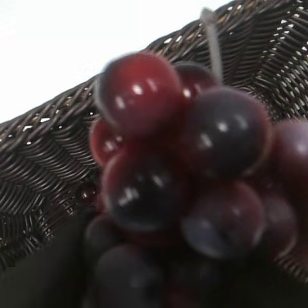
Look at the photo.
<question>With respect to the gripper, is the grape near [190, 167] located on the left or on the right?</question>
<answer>Right</answer>
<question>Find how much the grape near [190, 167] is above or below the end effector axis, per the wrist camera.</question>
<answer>3.6 centimeters up</answer>
